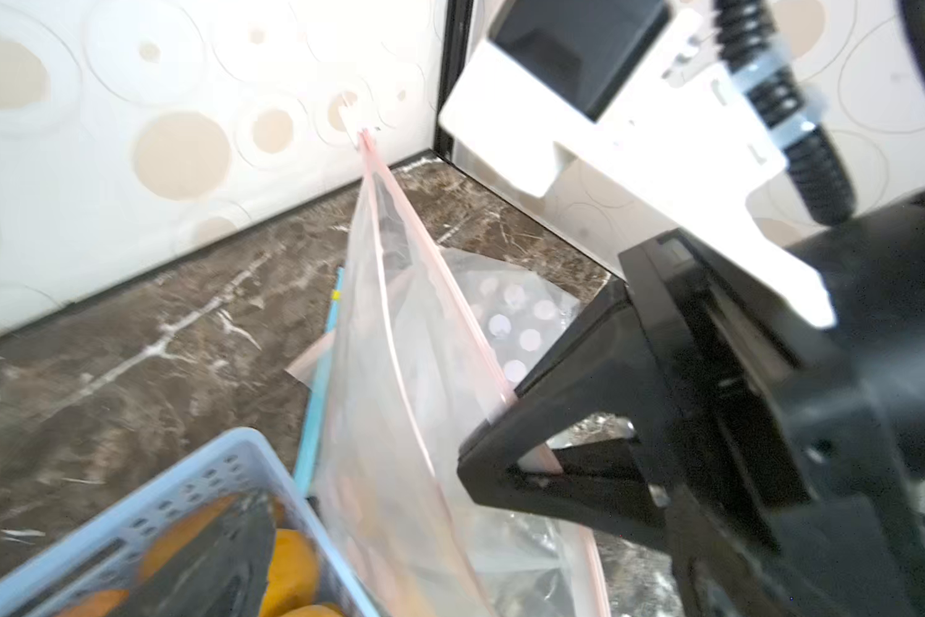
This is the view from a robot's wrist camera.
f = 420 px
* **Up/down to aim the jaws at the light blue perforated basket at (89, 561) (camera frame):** Down
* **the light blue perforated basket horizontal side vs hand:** Left
